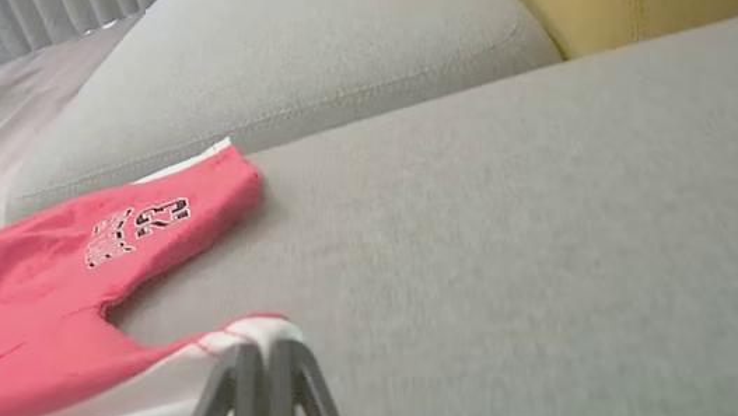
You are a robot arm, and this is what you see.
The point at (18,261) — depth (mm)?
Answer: It's about 343 millimeters away.
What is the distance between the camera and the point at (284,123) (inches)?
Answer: 24.4 inches from the camera.
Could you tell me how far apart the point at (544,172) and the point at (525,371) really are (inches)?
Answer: Just about 4.5 inches.
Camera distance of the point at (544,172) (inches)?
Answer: About 11.8 inches.
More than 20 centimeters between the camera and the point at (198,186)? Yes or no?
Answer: yes
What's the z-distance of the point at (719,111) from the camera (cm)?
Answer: Around 31.2 centimeters.
